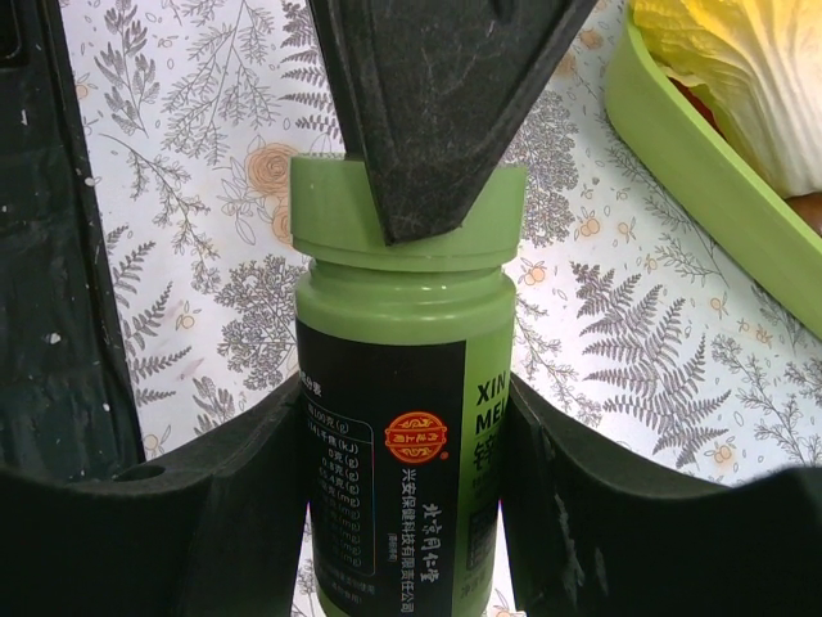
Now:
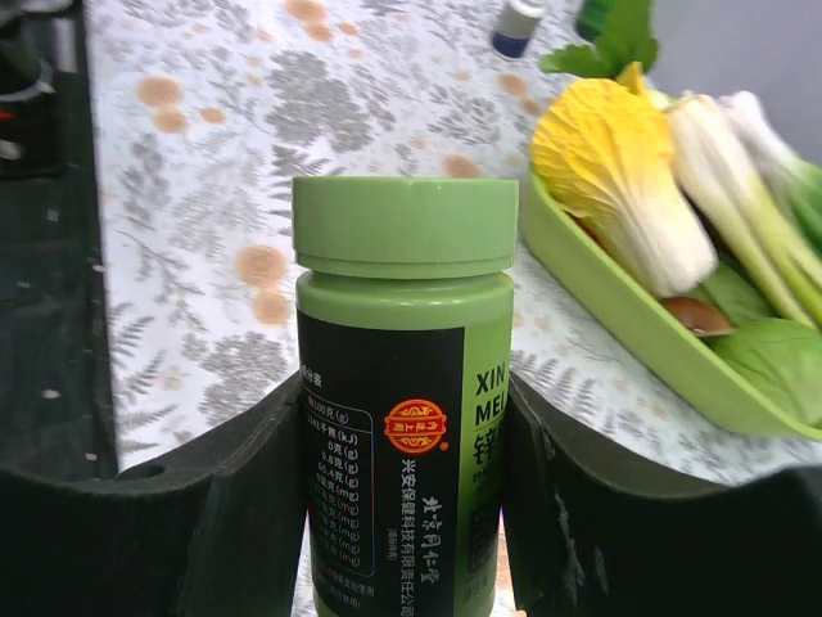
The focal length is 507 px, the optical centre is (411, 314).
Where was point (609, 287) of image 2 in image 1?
[722, 185]
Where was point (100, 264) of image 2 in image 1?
[91, 177]
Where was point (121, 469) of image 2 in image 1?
[139, 421]
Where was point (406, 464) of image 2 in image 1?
moved
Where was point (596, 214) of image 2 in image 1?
[715, 81]
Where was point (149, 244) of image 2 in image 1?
[141, 150]
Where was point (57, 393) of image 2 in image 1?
[59, 338]
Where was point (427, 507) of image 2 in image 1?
moved
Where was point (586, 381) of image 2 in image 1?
[675, 300]
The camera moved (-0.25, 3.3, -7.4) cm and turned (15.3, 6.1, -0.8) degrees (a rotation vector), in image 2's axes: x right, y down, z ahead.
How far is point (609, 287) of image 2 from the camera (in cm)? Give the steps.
In image 1: (722, 185)
Lens distortion: small
With the camera's turn undone = (722, 185) rotated by (-15.3, -6.1, 0.8) degrees = (645, 330)
Disparity in y = 330 - 287 = 43 px
Pixels from centre = 330 - 314 = 16 px
Depth = (focal length * move down - pixels from centre * move ahead) / disparity = (507 * 3.3 - 16 * (-7.4)) / 43 = (1673.1 - (-118.4)) / 43 = 1791.5 / 43 = 41.7 cm
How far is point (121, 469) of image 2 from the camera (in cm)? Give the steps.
In image 1: (139, 421)
Lens distortion: small
With the camera's turn undone = (139, 421) rotated by (-15.3, -6.1, 0.8) degrees = (28, 584)
Disparity in y = 584 - 469 = 115 px
Pixels from centre = 584 - 314 = 270 px
Depth = (focal length * move down - pixels from centre * move ahead) / disparity = (507 * 3.3 - 270 * (-7.4)) / 115 = (1673.1 - (-1998)) / 115 = 3671.1 / 115 = 31.9 cm
